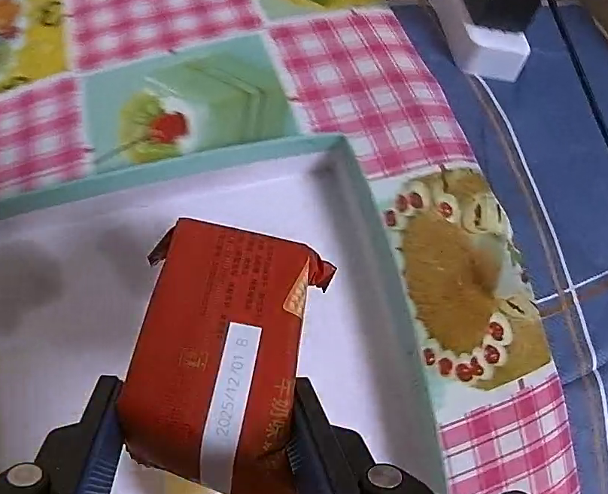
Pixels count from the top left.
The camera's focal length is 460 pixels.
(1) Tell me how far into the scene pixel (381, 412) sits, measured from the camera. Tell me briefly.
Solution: Approximately 199 millimetres.
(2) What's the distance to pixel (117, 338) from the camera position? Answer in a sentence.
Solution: It's roughly 197 millimetres from the lens.
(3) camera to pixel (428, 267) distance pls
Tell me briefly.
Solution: About 226 millimetres from the camera.
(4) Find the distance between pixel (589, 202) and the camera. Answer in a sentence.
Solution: That's 260 millimetres.
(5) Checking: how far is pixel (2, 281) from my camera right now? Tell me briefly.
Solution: 199 millimetres.
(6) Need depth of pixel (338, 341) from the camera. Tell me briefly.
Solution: Roughly 209 millimetres from the viewpoint.
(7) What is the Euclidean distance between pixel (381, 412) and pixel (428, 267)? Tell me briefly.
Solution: Roughly 73 millimetres.
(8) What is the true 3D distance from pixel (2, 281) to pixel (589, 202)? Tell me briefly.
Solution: Roughly 349 millimetres.
